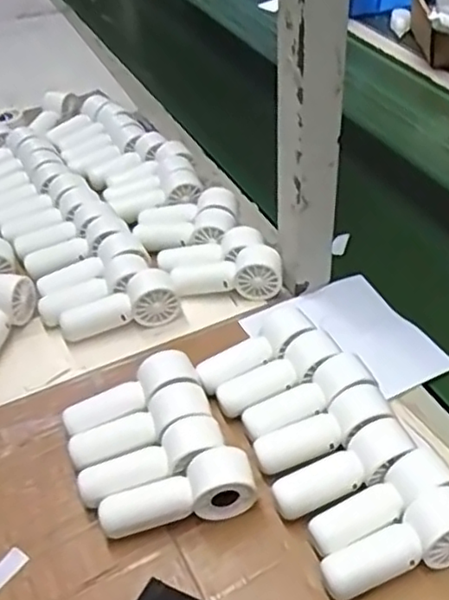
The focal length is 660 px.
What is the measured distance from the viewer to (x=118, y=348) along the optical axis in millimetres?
622

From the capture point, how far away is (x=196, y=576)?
456mm

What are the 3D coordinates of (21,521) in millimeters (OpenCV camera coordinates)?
(-148, 163, 493)

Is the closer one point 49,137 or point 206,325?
point 206,325

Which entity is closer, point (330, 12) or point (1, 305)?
point (330, 12)

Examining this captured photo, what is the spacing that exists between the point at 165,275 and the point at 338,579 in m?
0.337

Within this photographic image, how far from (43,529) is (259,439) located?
0.555ft

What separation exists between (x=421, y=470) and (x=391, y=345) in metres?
0.169

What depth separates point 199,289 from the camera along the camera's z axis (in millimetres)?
660

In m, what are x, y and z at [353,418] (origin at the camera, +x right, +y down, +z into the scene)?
(0.099, 0.091, 0.496)

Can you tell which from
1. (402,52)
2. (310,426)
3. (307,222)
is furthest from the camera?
(402,52)

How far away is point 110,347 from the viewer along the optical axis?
2.048 ft

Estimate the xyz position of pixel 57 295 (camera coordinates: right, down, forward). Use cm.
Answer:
(-15.9, -0.3, 65.3)

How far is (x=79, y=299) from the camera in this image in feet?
2.102

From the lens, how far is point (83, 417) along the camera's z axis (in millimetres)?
532

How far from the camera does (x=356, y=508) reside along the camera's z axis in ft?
1.487

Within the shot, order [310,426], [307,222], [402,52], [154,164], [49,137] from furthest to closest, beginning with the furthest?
[402,52] → [49,137] → [154,164] → [307,222] → [310,426]

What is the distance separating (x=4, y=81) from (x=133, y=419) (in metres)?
0.905

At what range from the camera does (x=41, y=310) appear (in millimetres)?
647

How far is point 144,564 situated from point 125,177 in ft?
1.572

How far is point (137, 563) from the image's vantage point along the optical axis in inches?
18.39

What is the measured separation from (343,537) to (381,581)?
3.7cm

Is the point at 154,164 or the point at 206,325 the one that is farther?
the point at 154,164
